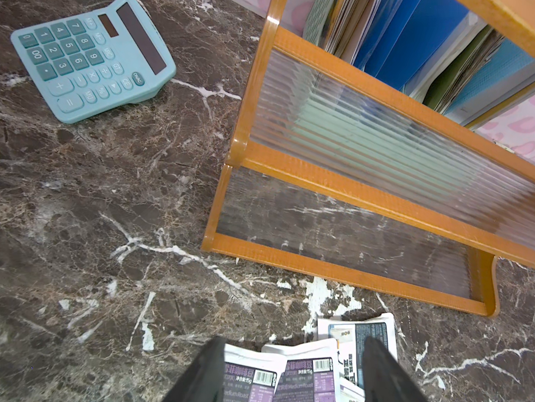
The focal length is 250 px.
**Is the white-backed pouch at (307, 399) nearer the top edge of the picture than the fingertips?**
No.

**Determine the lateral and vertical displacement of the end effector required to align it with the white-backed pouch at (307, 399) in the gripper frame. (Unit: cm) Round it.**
1 cm right; 24 cm down.

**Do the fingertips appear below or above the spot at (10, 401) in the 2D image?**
Above.

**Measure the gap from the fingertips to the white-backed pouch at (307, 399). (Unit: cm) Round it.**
26 cm.

